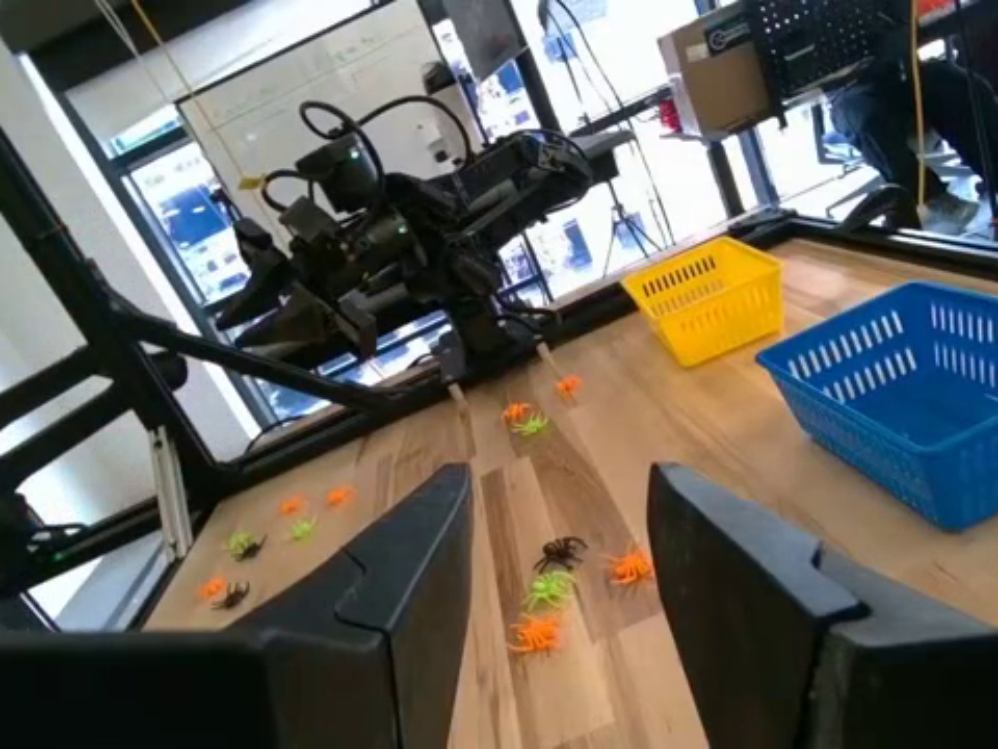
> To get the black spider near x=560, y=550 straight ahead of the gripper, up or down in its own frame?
Down
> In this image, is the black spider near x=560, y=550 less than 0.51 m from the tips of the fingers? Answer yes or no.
Yes
